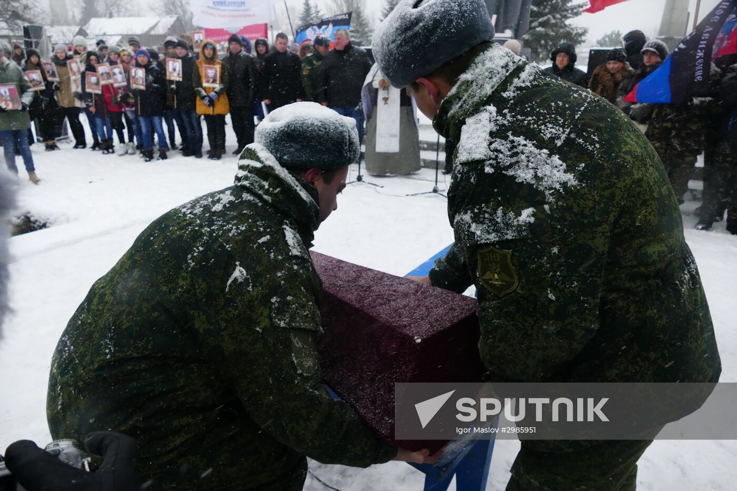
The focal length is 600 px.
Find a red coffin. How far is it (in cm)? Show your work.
Pixel: (390, 339)
Edges: (311, 253), (479, 380)
Size in pixels = sqrt((479 - 311)^2 + (380 - 253)^2) = 211 px
True size: about 55.9 cm
Distance from the camera = focal length * true size / size in pixels = 600 * 55.9 / 211 = 159.0 cm
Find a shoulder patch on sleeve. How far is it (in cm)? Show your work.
Pixel: (497, 270)
Edges: (486, 248), (507, 293)
Size in pixels = sqrt((507 - 486)^2 + (293 - 248)^2) = 50 px
True size: about 10.6 cm
Distance from the camera = focal length * true size / size in pixels = 600 * 10.6 / 50 = 127.2 cm
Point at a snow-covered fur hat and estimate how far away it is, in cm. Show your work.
Pixel: (309, 137)
Edges: (256, 128), (359, 147)
Size in pixels = sqrt((359 - 256)^2 + (147 - 128)^2) = 105 px
True size: about 27.0 cm
Distance from the camera = focal length * true size / size in pixels = 600 * 27.0 / 105 = 154.3 cm
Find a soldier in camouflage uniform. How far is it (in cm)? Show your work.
Pixel: (221, 329)
Edges: (159, 486), (309, 102)
Size in pixels = sqrt((309 - 159)^2 + (486 - 102)^2) = 412 px
True size: about 97.2 cm
Distance from the camera = focal length * true size / size in pixels = 600 * 97.2 / 412 = 141.6 cm
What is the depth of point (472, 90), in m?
1.32
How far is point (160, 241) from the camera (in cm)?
143.8
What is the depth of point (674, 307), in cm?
132.5
